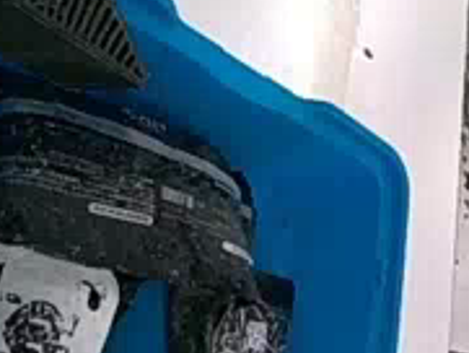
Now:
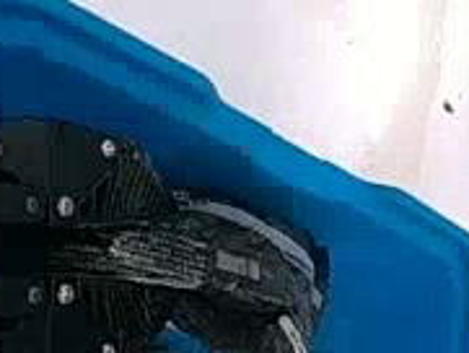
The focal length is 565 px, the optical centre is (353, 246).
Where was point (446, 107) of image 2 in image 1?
[367, 53]
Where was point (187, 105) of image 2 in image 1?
[153, 20]
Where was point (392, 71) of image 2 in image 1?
[317, 17]
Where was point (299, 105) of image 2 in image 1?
[236, 42]
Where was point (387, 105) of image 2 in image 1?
[314, 47]
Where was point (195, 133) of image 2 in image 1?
[158, 44]
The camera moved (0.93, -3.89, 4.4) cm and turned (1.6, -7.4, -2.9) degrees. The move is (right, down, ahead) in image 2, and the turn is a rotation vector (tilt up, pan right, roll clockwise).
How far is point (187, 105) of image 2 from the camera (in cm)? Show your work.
In image 1: (153, 20)
Lens distortion: small
With the camera's turn undone = (153, 20) rotated by (-1.6, 7.4, 2.9) degrees = (244, 38)
Parallax in y = 38 - 105 = -67 px
Pixels from centre = 38 - 246 = -208 px
Depth = (focal length * move down - pixels from centre * move ahead) / parallax = (565 * (-3.89) - (-208) * 4.4) / (-67) = (-2197.85 - (-915.2)) / (-67) = -1282.65 / (-67) = 19.1 cm
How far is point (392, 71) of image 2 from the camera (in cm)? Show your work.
In image 1: (317, 17)
Lens distortion: small
With the camera's turn undone = (317, 17) rotated by (-1.6, 7.4, 2.9) degrees = (401, 35)
Parallax in y = 35 - 71 = -36 px
Pixels from centre = 35 - 246 = -211 px
Depth = (focal length * move down - pixels from centre * move ahead) / parallax = (565 * (-3.89) - (-211) * 4.4) / (-36) = (-2197.85 - (-928.4)) / (-36) = -1269.45 / (-36) = 35.3 cm
